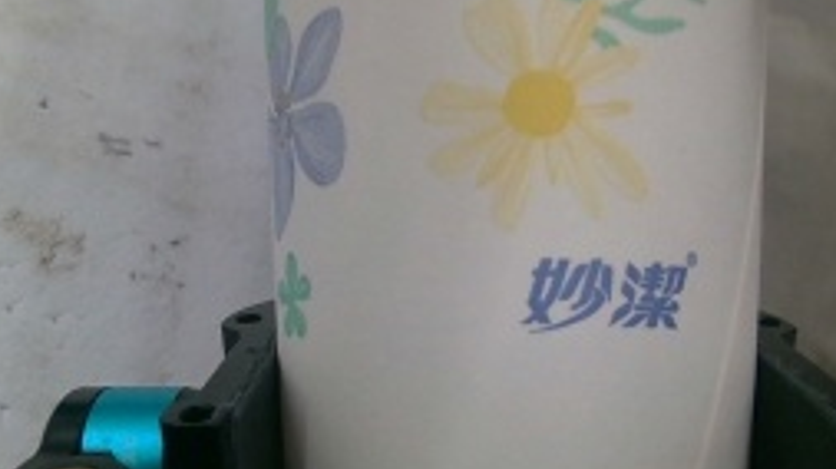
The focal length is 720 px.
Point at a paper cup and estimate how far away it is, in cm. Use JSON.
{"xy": [517, 87], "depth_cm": 5.5}
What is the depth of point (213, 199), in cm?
19.4
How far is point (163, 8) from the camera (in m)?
0.20
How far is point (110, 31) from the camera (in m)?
0.19
